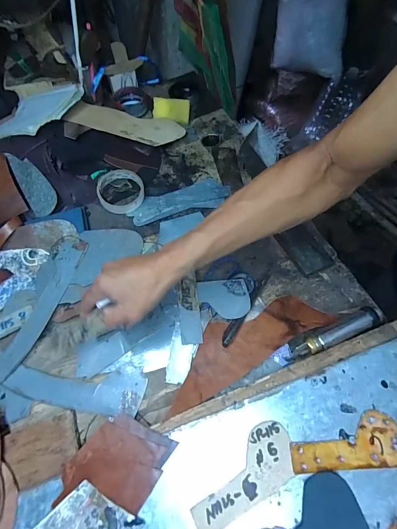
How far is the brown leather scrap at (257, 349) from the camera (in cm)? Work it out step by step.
Opposite edges: (166, 419), (332, 315)
Actual size across the view ≈ 26.7 cm
Size in the image = √((332 − 166)² + (419 − 315)²) = 196 px
Focal length ≈ 310 px
Distance = focal length × actual size / size in the image = 310 × 26.7 / 196 = 42.2 cm
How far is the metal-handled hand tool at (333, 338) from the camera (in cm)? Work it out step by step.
Opposite edges: (285, 360), (380, 317)
Actual size across the view ≈ 13.6 cm
Size in the image = √((380 − 285)² + (360 − 317)²) = 104 px
Distance = focal length × actual size / size in the image = 310 × 13.6 / 104 = 40.5 cm
